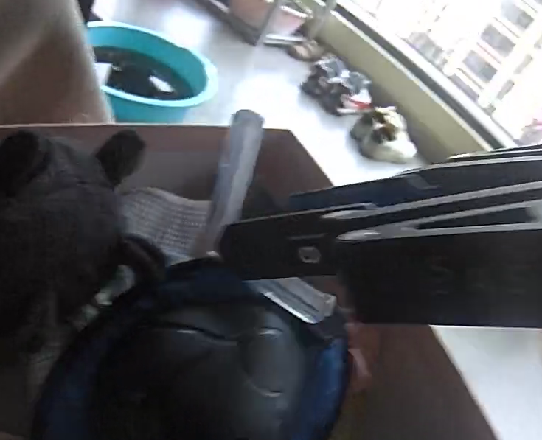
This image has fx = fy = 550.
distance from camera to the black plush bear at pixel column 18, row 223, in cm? 14.4 centimeters
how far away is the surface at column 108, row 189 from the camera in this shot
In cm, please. 17.8 centimeters
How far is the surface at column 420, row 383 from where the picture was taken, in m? 0.219 meters
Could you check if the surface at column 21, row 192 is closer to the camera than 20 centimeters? yes
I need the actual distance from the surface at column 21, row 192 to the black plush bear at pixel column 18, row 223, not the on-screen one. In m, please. 0.009 meters
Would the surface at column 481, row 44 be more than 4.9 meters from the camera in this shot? no
